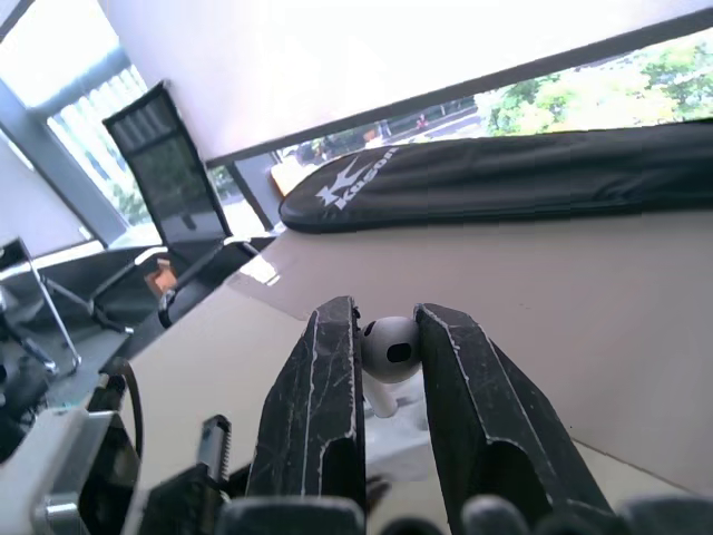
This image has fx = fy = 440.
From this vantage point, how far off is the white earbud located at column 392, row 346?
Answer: ~9.5cm
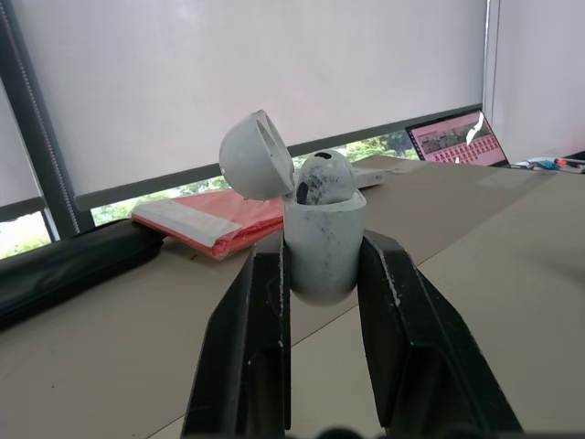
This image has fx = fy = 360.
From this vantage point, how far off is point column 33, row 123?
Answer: ~57.6cm
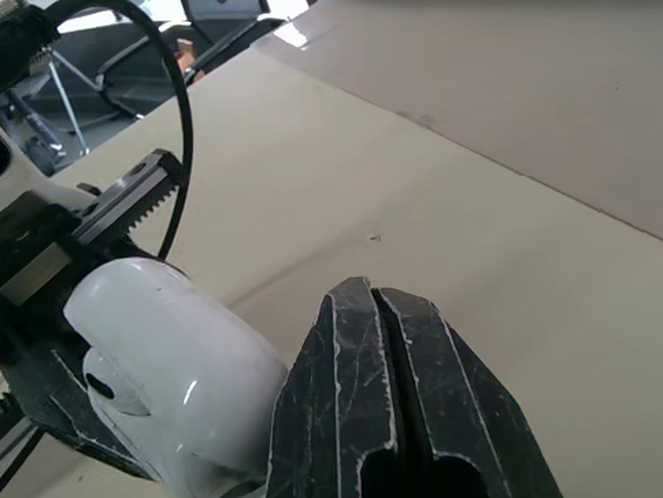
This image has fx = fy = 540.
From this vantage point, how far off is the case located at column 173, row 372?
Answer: ~10.0cm
